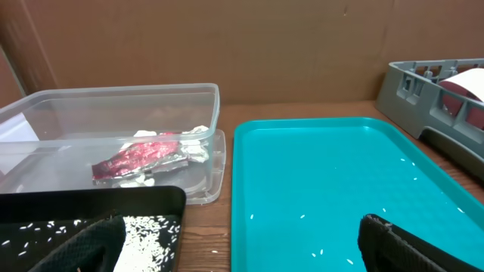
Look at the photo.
Determine if the end effector, advanced 40 cm along its pointing direction, would still be short of the red wrapper. Format: JSON
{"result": false}
quick check: the red wrapper left or right of the tool tip
Format: JSON
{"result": "left"}
